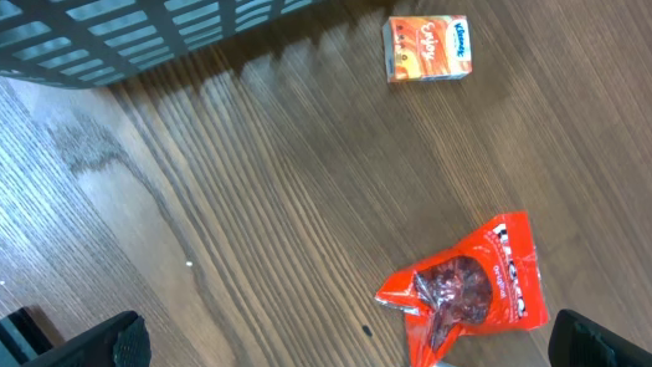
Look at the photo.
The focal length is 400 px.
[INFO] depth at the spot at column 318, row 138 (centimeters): 36
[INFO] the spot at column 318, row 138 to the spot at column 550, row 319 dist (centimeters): 30
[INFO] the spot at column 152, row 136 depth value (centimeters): 34
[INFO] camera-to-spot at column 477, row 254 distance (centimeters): 35
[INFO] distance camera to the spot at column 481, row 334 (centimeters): 35
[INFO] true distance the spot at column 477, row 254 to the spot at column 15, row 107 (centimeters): 39
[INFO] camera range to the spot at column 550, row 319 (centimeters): 40
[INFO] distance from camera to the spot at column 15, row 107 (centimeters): 32
